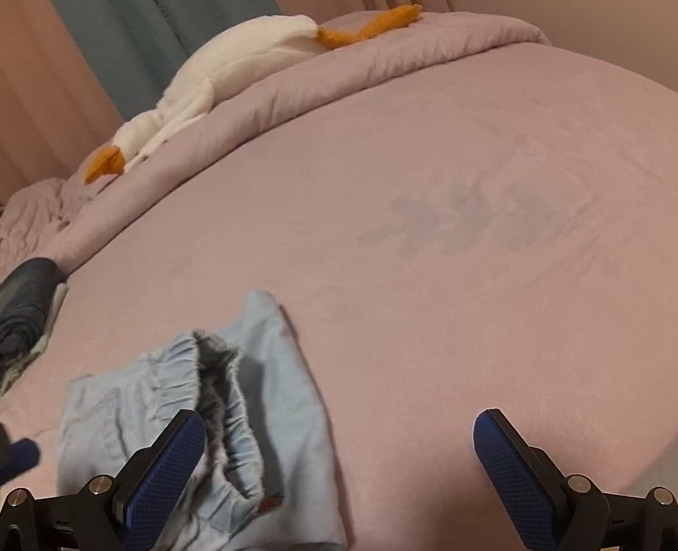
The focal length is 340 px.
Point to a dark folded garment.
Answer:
[18, 318]

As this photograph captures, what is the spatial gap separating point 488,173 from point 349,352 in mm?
210

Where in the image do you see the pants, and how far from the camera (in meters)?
(287, 408), 0.194 meters

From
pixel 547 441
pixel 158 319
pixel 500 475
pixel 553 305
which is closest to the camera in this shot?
pixel 500 475

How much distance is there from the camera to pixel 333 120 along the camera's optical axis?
1.702ft

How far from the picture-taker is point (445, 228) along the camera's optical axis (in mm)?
261

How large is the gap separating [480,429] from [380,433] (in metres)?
0.08

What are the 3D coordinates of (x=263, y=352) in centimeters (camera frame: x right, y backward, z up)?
(-5.0, -21.8, -5.0)

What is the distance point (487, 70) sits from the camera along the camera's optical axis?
492 mm

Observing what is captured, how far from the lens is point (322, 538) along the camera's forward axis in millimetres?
132

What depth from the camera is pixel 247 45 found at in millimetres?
657

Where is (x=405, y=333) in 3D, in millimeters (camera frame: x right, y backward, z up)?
(42, -211, -36)

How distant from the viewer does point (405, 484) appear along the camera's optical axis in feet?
0.49

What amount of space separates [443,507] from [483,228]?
0.20 metres

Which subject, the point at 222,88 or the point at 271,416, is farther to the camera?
the point at 222,88

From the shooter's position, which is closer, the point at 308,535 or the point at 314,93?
the point at 308,535

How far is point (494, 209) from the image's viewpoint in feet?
0.84

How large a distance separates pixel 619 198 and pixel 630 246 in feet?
0.19

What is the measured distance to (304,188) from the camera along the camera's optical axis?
0.39 metres
